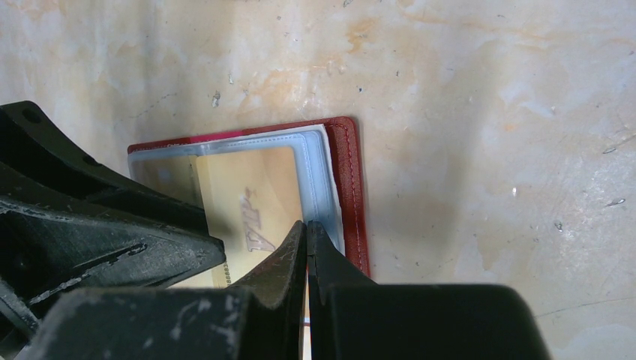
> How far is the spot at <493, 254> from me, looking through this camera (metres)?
About 0.126 m.
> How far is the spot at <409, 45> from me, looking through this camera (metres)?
About 0.126 m.
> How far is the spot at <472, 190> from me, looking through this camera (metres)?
About 0.125 m.
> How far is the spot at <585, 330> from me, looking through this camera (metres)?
About 0.116 m.
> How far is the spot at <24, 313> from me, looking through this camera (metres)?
About 0.131 m.
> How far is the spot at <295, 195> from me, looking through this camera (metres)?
About 0.152 m.
